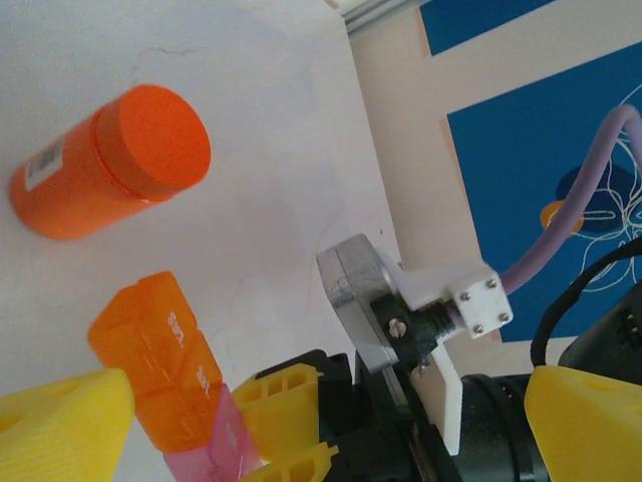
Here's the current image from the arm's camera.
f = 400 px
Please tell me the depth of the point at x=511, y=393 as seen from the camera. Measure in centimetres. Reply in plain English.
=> In this image, the depth of the point at x=511, y=393 is roughly 17.8cm.
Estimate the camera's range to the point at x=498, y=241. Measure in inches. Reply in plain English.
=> The point at x=498, y=241 has a depth from the camera of 26.9in.
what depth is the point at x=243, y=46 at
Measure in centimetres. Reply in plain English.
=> The point at x=243, y=46 has a depth from the camera of 43.9cm.
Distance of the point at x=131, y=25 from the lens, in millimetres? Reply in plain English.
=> The distance between the lens and the point at x=131, y=25 is 315mm.
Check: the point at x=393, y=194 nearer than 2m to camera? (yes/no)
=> Yes.
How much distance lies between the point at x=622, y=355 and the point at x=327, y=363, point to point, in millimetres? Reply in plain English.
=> The point at x=327, y=363 lies at a distance from the point at x=622, y=355 of about 119mm.
